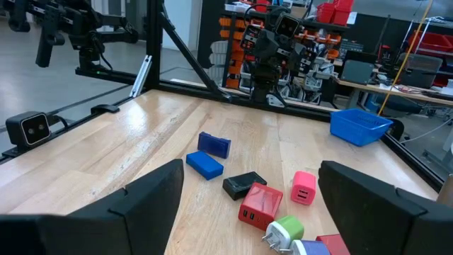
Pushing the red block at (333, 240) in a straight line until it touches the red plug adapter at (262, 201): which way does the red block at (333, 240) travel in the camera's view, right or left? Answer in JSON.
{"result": "left"}
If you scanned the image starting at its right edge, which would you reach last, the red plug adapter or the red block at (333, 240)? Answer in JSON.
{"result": "the red plug adapter"}
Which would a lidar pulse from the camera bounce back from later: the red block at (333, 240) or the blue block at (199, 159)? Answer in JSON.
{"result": "the blue block"}
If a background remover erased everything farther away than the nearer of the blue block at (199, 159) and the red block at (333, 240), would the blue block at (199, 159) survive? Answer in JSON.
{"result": "no"}
